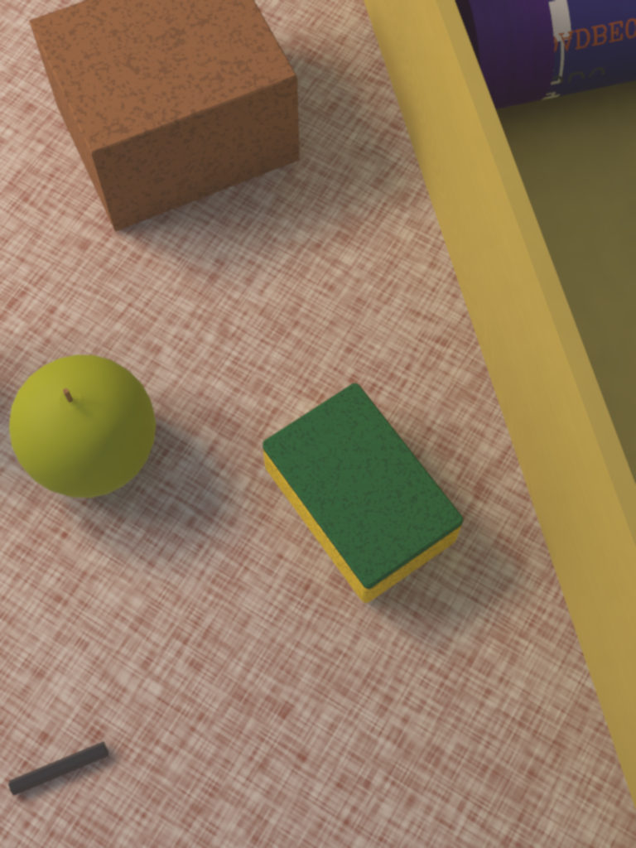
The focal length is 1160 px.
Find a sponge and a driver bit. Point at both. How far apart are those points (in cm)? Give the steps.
Sponge: at (361, 492), depth ≈ 53.5 cm
Driver bit: at (58, 768), depth ≈ 51.5 cm
Difference across the image ≈ 18.2 cm
Depth difference = 53.5 - 51.5 = 2.0 cm
Total distance = sqrt(difference across the image^2 + depth difference^2) = sqrt(18.2^2 + 2.0^2) = 18.3 cm
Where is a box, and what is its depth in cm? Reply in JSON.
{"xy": [169, 98], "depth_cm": 57.3}
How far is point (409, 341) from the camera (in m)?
0.602
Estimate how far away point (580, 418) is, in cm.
46.5
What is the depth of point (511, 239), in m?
0.503
